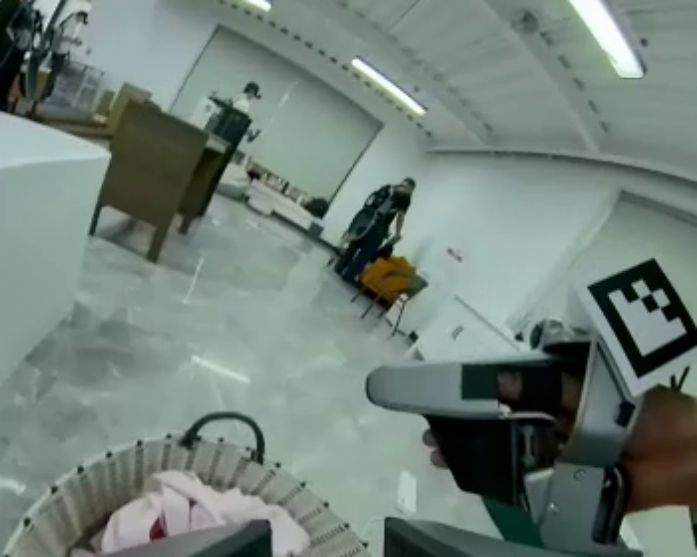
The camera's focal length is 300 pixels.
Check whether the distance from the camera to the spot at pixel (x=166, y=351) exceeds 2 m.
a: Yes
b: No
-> b
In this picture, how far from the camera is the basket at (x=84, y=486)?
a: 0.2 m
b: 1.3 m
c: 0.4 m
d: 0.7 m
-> a
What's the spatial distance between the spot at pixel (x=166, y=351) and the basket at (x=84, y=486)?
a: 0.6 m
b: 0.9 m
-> b
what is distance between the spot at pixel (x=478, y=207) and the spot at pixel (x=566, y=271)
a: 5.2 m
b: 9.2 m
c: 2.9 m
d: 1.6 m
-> d
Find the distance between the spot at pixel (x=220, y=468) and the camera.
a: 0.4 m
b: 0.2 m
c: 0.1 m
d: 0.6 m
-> a
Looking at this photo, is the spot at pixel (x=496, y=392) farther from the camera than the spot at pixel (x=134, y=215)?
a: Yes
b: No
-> b
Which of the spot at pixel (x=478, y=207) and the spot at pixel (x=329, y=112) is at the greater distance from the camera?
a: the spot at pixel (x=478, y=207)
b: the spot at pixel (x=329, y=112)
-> b
